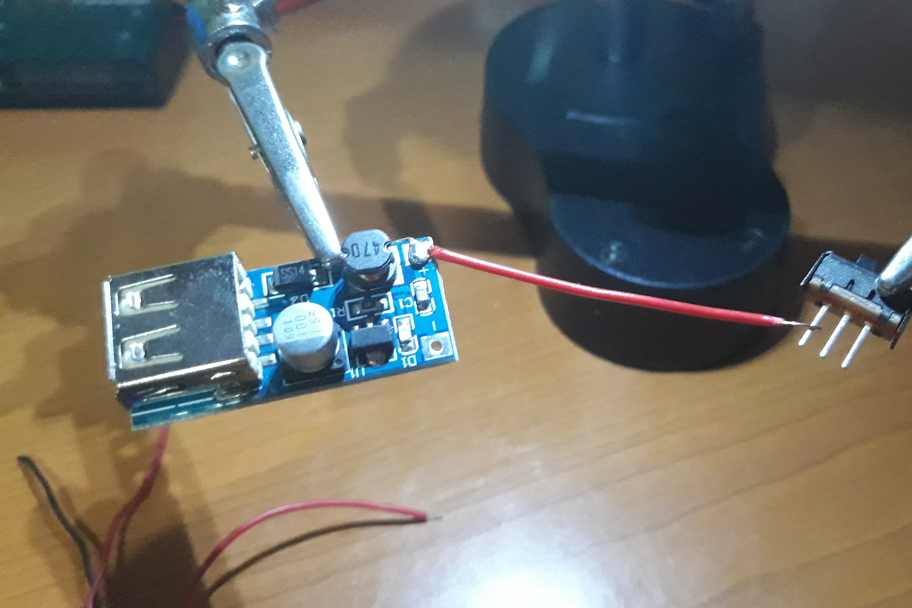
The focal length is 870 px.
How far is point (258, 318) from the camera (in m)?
0.09
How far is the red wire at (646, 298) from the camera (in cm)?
10.0
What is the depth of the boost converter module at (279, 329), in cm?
9.4
